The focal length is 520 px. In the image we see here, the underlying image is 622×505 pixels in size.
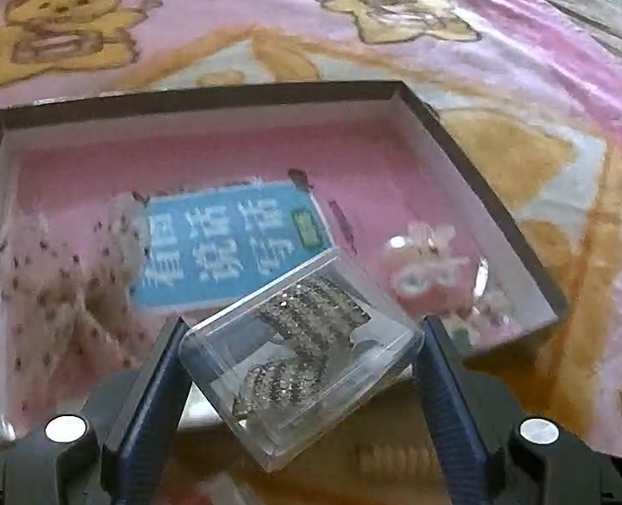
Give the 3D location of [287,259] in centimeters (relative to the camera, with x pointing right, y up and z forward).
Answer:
(-1.3, -0.4, 29.5)

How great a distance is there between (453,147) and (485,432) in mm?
288

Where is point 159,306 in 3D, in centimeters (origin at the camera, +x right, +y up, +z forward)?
(-7.7, -2.9, 25.9)

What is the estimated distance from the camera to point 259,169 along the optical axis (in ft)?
1.128

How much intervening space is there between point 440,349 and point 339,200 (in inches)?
9.30

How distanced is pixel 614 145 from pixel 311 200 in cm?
33.5

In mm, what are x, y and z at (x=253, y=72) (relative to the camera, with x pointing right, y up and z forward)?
(-49, 152, 422)

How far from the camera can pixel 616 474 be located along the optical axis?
71 millimetres

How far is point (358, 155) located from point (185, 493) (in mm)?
258

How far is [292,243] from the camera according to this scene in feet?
0.991

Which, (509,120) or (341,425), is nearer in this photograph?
(341,425)

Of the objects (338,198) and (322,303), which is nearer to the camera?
(322,303)

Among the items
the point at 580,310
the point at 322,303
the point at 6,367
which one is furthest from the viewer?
the point at 580,310

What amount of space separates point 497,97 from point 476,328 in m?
0.272

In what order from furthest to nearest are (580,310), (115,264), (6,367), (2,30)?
1. (2,30)
2. (580,310)
3. (115,264)
4. (6,367)

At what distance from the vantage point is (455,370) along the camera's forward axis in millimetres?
97

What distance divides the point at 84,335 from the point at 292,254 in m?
0.126

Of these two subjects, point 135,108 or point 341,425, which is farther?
point 135,108

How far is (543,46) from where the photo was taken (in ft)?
1.875

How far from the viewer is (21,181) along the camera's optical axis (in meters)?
0.299

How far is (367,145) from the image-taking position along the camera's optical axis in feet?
1.236

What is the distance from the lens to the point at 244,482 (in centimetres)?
21.2

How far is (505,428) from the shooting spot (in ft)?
0.270
